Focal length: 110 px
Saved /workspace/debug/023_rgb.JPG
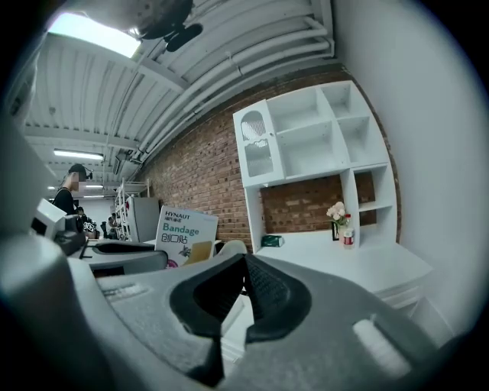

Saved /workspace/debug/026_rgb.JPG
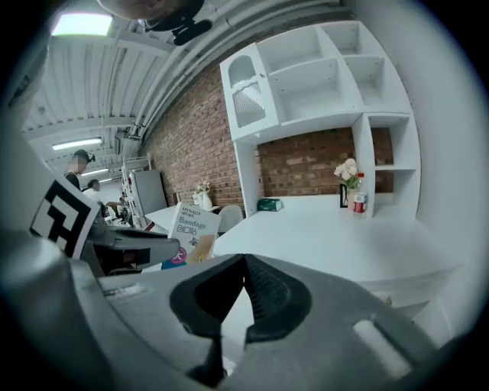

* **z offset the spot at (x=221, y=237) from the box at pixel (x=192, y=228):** 37 cm
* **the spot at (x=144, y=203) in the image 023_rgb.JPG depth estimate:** 178 cm
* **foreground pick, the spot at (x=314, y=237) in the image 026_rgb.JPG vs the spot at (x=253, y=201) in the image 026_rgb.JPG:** The spot at (x=314, y=237) in the image 026_rgb.JPG
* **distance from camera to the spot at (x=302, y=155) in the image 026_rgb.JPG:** 78 cm
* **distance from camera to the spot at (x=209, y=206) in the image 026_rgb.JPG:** 131 cm
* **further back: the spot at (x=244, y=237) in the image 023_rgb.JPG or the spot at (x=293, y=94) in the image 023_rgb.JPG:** The spot at (x=244, y=237) in the image 023_rgb.JPG
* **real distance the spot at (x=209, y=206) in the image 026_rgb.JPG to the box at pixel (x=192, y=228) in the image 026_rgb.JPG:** 117 cm
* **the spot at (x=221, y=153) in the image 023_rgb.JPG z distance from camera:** 137 cm
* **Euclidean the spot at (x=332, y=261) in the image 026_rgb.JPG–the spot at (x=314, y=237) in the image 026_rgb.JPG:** 15 cm
